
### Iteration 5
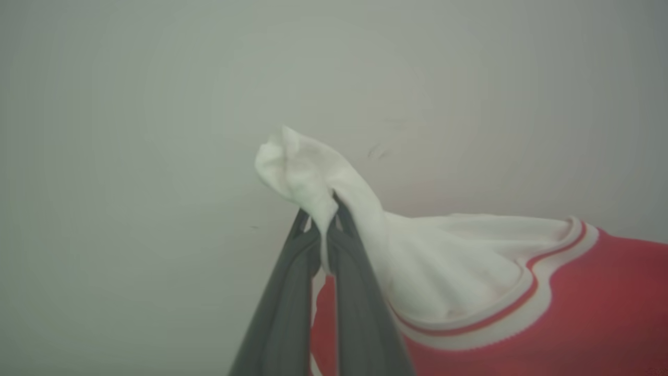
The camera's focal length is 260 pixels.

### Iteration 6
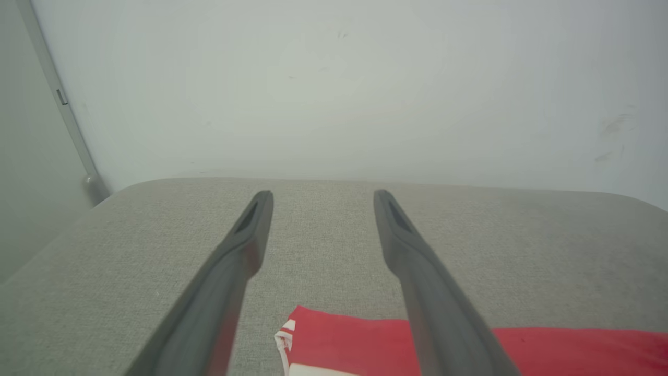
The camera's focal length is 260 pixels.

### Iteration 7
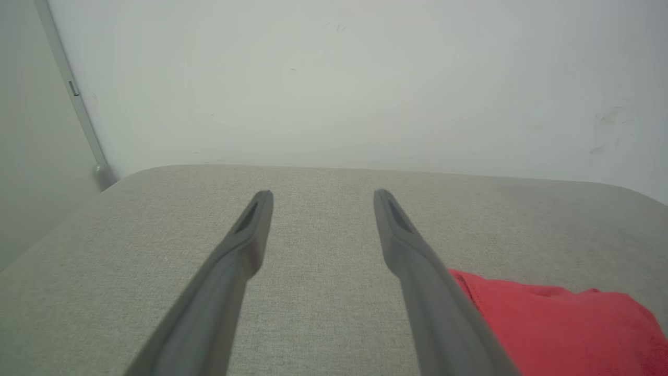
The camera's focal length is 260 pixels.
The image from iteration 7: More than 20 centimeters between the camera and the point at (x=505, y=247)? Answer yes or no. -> Yes
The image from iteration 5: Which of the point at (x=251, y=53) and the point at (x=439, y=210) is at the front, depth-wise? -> The point at (x=251, y=53)
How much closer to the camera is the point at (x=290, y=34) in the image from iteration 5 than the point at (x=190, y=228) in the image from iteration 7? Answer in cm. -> 11.7 centimeters
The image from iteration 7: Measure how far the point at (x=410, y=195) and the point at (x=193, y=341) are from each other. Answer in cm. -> 40.3 centimeters
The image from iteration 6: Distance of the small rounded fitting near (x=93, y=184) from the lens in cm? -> 70.1 centimeters
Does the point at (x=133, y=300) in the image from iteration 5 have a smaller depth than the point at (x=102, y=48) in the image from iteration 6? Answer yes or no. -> Yes
